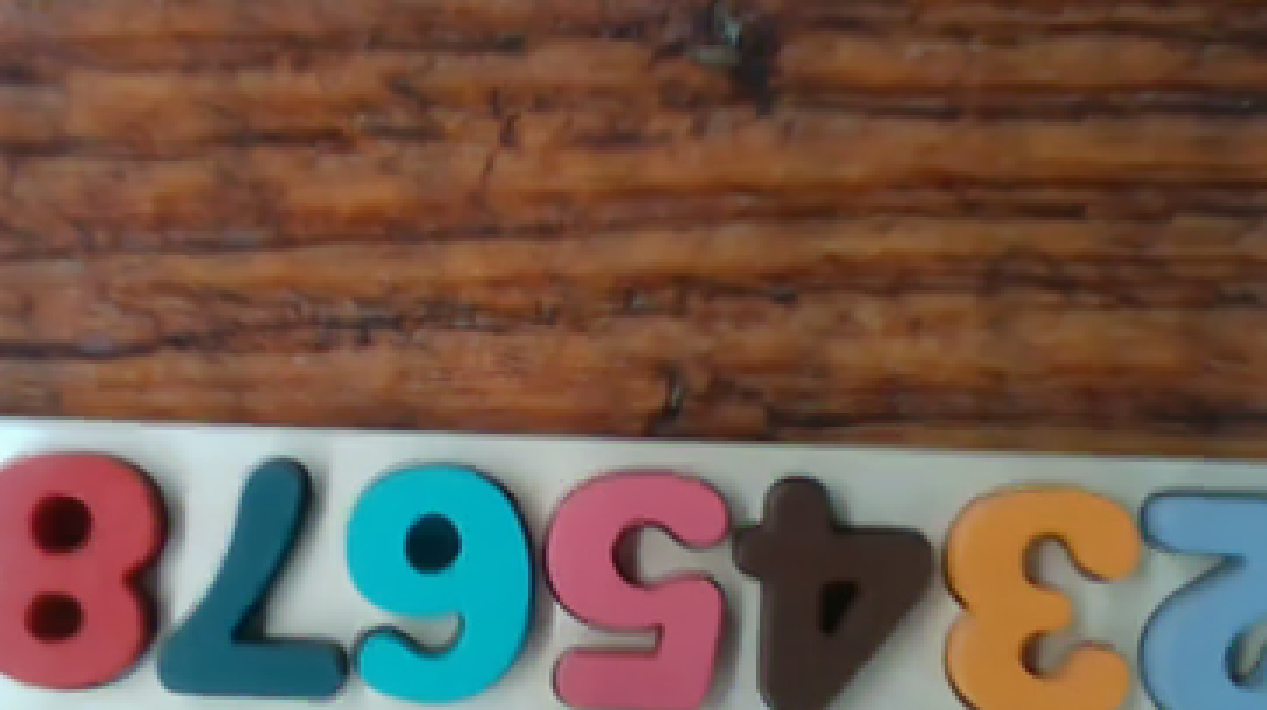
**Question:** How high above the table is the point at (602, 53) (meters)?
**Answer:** ~0.000 m.

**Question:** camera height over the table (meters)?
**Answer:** ~0.322 m.

